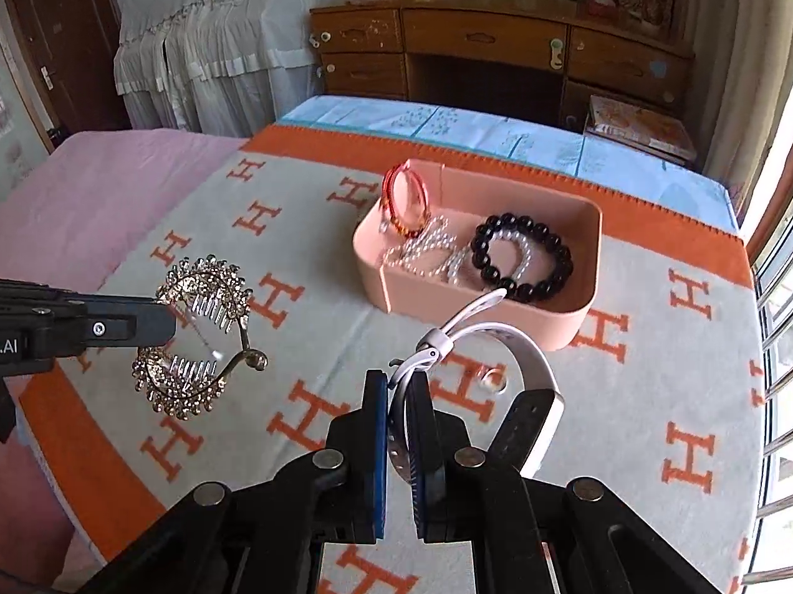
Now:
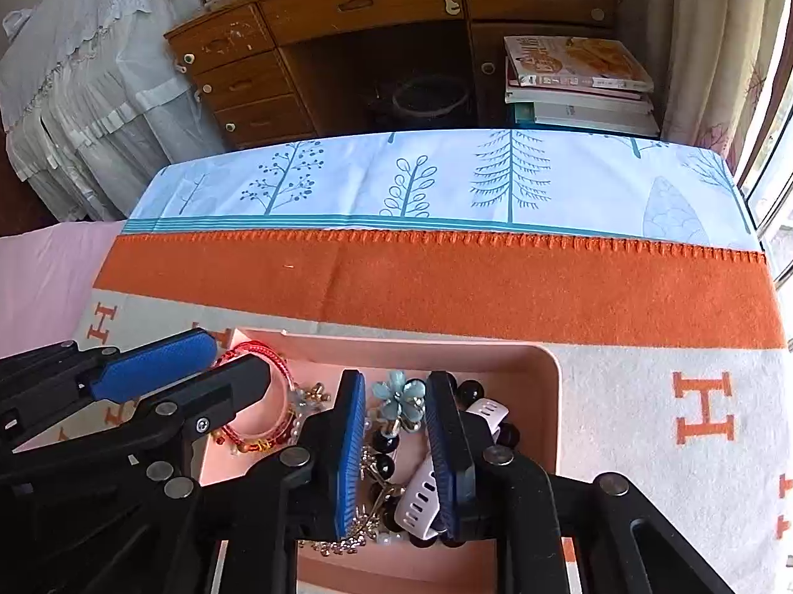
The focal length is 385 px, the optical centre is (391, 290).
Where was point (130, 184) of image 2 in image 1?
[226, 130]
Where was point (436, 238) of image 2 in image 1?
[529, 170]
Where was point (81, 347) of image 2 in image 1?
[217, 183]
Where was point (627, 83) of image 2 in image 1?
[675, 149]
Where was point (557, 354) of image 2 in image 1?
hidden
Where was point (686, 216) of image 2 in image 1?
[689, 204]
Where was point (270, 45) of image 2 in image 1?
[399, 49]
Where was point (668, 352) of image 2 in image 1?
[667, 258]
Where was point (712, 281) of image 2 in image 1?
[701, 237]
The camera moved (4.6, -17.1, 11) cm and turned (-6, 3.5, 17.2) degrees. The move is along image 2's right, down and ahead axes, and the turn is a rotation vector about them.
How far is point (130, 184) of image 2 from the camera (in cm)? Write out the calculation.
Match in image 1: (226, 130)
Lens distortion: too large to triangulate
Estimated depth ≈ 126.7 cm
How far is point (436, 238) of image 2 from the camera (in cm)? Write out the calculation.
Match in image 1: (529, 170)
Lens distortion: too large to triangulate
Estimated depth ≈ 26.8 cm
